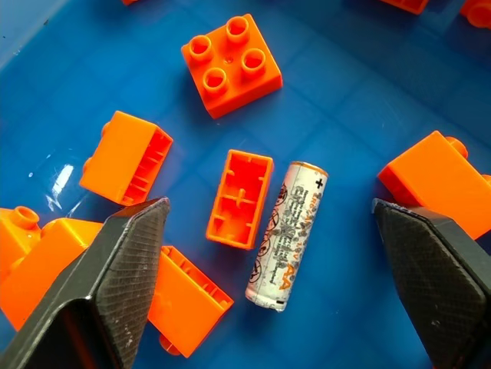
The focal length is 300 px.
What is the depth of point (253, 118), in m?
0.12
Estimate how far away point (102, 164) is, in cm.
10.8
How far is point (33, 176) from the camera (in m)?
0.13
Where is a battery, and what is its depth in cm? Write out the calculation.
Pixel: (288, 234)
Endpoints: (262, 307), (310, 164)
Size in the image = sqrt((310 - 262)^2 + (307 - 164)^2) = 151 px
Real size ≈ 4.7 cm
Distance from the camera = focal length * real size / size in the image = 300 * 4.7 / 151 = 9.3 cm
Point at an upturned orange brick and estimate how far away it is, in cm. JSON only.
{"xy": [239, 199], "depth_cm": 10.5}
